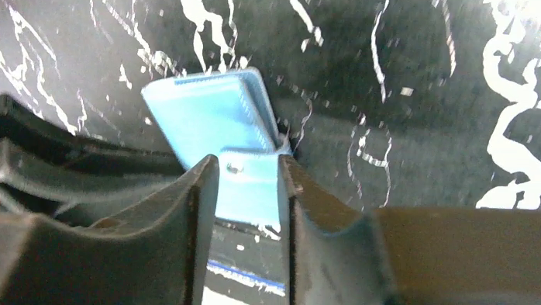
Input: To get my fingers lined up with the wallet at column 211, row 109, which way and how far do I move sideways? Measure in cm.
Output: left: 1.9 centimetres
